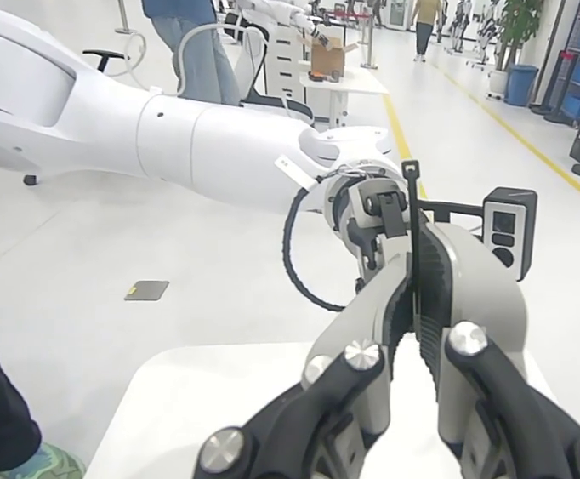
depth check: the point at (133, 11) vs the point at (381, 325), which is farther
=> point at (133, 11)
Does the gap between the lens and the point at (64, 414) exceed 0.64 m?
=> yep
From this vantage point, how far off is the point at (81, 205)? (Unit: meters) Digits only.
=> 2.43
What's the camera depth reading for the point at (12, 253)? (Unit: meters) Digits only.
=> 2.08
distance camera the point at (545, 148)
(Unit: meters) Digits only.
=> 3.26
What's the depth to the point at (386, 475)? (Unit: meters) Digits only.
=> 0.43
